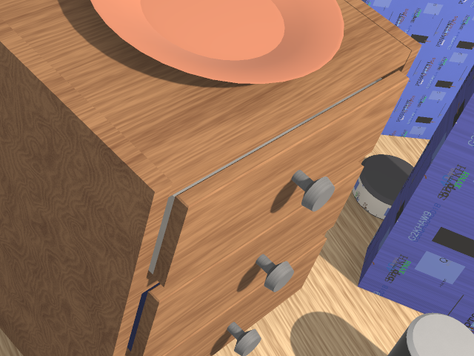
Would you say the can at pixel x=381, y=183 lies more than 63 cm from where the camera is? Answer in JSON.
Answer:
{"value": true}
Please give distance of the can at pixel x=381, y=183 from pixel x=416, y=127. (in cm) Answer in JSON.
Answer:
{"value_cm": 15.1}
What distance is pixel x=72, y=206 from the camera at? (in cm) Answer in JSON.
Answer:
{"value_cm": 55.7}
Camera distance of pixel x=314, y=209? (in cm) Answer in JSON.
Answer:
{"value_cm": 59.3}
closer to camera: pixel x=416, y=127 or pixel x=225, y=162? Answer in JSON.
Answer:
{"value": "pixel x=225, y=162"}
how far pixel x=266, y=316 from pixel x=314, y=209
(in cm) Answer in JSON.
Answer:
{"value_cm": 27.4}
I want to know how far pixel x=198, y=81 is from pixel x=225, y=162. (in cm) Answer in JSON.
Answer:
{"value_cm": 6.6}
